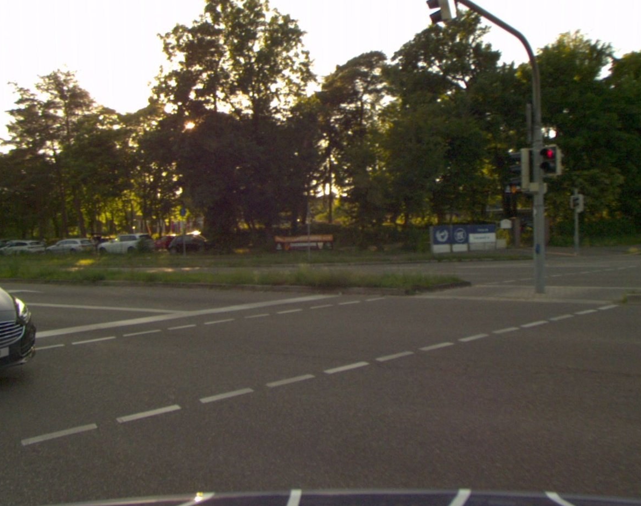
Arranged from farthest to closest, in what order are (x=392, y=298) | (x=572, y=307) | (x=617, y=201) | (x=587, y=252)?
(x=617, y=201), (x=587, y=252), (x=392, y=298), (x=572, y=307)

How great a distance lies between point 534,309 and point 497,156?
114ft

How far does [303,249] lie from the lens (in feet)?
106

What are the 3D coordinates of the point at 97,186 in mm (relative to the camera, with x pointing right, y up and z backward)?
(-23289, 6922, -50315)

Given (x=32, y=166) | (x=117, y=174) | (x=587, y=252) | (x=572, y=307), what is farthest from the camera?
(x=32, y=166)

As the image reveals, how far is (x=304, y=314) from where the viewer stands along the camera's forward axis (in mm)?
9621

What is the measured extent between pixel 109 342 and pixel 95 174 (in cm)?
4968

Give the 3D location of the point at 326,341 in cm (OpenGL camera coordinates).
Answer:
(7, -131, -740)

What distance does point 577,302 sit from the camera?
33.3 feet

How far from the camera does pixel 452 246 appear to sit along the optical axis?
30.0 metres

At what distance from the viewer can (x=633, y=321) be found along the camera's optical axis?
8313mm

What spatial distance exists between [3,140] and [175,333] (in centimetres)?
6388

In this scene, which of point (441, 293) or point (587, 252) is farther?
point (587, 252)

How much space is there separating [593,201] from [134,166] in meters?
42.8

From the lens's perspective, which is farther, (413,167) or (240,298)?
(413,167)

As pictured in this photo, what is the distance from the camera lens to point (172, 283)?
46.1ft

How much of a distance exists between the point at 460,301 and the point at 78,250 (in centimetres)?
3836

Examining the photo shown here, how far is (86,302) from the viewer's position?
40.4 ft

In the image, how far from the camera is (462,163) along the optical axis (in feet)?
108

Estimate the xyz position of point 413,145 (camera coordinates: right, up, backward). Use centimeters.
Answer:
(544, 646, -2998)

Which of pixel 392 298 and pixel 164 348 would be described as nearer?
pixel 164 348

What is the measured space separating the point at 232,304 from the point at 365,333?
4462mm

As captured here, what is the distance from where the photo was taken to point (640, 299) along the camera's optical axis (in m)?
9.59
